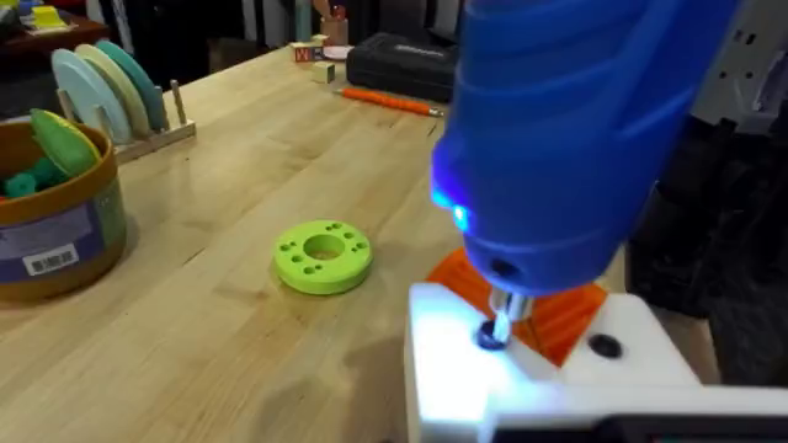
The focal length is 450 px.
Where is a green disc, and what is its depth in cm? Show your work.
Position in the image: (321, 250)
Edges: (273, 257), (371, 257)
Size in pixels = 371 - 273 = 98 px
Real size ≈ 8.6 cm
Depth = focal length * real size / size in pixels = 450 * 8.6 / 98 = 39.5 cm
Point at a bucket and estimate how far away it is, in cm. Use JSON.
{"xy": [62, 223], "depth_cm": 33.1}
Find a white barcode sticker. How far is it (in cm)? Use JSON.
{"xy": [42, 263], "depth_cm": 33.5}
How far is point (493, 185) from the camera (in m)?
0.103
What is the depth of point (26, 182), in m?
0.367
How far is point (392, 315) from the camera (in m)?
0.376
